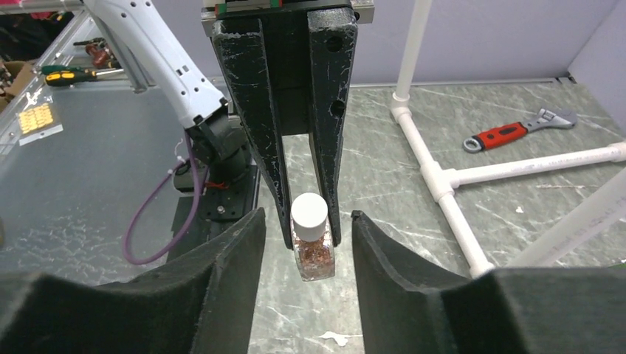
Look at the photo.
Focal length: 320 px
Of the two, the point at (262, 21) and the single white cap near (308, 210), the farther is the single white cap near (308, 210).
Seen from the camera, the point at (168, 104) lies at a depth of 70 cm.
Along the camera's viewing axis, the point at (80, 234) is 51 cm out.
